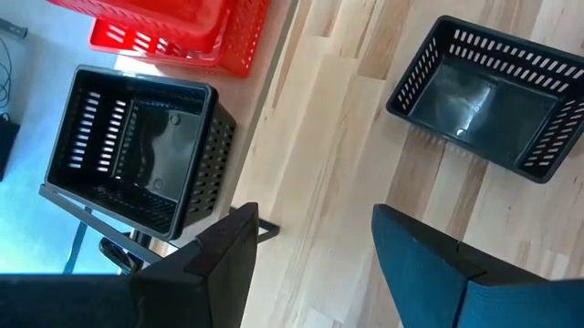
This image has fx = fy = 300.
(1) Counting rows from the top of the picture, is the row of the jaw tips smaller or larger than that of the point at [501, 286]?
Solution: smaller
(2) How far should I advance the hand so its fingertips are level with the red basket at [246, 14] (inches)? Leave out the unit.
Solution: 6.6
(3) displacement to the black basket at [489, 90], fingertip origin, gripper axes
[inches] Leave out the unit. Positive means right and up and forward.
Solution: (8.0, 1.0, 9.3)
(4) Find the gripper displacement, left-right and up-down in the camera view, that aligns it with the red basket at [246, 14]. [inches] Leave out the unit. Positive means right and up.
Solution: (-1.9, 3.6)
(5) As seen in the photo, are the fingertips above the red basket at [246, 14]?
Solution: no
